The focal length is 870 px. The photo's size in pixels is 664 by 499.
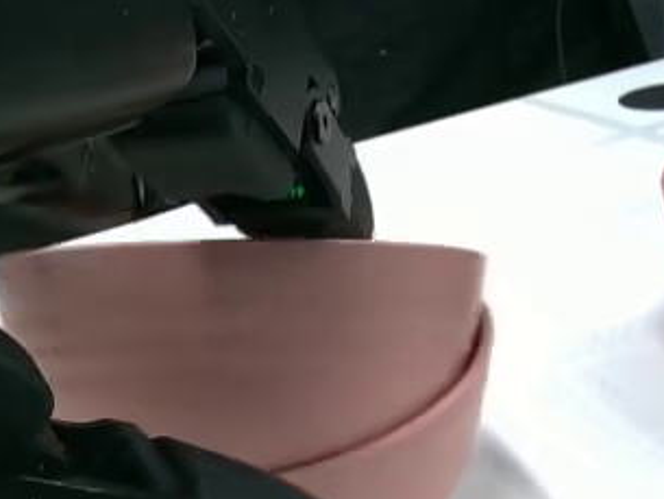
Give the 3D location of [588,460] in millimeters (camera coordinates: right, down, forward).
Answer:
(71, 60, 250)

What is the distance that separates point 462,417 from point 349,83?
2.364 feet

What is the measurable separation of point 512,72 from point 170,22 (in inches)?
34.76

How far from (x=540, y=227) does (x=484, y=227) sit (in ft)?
0.08

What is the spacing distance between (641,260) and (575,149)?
0.15m

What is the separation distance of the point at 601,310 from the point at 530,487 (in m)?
0.11

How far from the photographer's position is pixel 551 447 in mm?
258

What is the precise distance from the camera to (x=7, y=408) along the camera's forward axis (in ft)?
0.30

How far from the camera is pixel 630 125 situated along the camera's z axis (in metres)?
0.52

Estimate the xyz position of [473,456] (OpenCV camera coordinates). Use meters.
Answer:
(0.041, 0.061, 0.259)

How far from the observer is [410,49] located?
0.90m

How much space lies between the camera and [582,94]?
59.8 cm

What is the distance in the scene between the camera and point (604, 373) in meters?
0.29

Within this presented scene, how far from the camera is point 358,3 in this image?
0.87m

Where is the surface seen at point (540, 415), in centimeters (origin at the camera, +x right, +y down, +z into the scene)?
(6.3, 5.1, 27.3)

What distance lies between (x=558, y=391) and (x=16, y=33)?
0.24 meters

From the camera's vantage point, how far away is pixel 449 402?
18.4cm

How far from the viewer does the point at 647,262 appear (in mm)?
359
